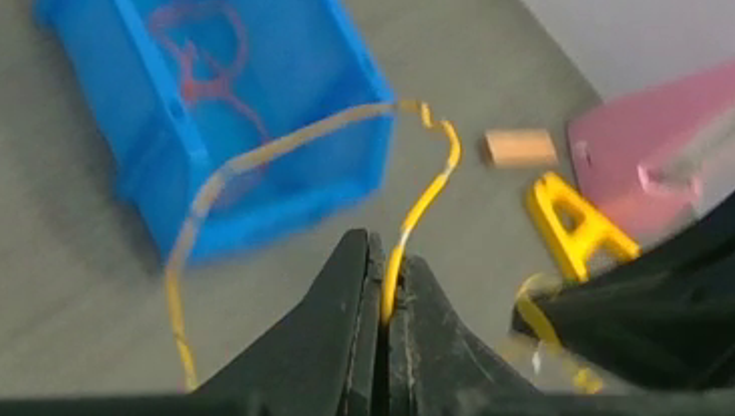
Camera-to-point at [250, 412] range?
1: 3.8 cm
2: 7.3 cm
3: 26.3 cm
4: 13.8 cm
1
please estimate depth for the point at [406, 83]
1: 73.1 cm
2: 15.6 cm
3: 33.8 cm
1
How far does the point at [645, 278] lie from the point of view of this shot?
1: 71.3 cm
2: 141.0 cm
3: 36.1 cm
3
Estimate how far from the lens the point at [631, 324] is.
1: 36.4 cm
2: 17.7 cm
1
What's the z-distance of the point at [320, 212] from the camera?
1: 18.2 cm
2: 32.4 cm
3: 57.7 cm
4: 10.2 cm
3
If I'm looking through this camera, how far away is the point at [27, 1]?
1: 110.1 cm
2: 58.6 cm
2
